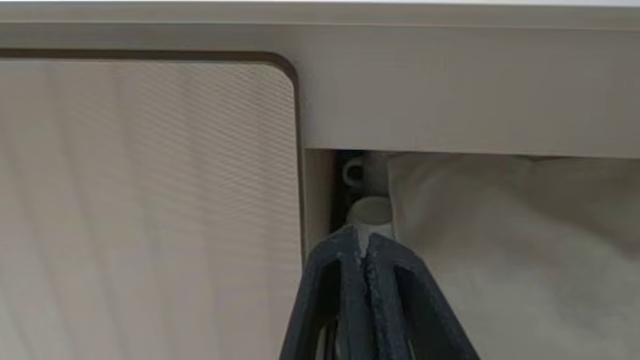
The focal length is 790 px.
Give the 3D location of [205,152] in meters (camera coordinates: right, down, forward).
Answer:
(-0.078, -0.018, 0.541)

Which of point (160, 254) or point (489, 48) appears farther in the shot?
point (160, 254)

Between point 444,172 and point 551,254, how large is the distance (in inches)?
5.17

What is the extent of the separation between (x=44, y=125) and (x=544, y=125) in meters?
0.331

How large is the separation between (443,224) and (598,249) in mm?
149

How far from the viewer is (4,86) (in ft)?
1.718

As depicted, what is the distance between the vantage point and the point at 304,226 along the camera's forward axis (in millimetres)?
574

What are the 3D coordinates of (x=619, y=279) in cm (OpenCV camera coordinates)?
(28.6, 9.5, 75.6)

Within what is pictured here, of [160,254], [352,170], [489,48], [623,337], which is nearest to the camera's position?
[489,48]

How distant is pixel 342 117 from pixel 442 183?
0.301 meters

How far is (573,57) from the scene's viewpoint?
1.606ft

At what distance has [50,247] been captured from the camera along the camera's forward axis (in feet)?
1.989

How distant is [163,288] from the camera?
2.036 feet

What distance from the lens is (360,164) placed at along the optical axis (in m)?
0.868

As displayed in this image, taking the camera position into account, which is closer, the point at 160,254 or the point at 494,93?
the point at 494,93

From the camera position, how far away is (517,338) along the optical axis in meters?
0.763

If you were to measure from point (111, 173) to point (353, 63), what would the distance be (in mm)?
187

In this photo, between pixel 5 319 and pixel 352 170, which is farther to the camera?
pixel 352 170

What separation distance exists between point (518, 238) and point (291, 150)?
332 millimetres

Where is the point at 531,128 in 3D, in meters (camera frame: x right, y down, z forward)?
(0.136, -0.032, 0.523)

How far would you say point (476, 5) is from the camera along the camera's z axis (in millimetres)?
476

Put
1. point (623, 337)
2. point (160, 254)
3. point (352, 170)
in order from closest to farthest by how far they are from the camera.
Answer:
point (160, 254)
point (623, 337)
point (352, 170)

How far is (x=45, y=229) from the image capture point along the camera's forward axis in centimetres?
59.4
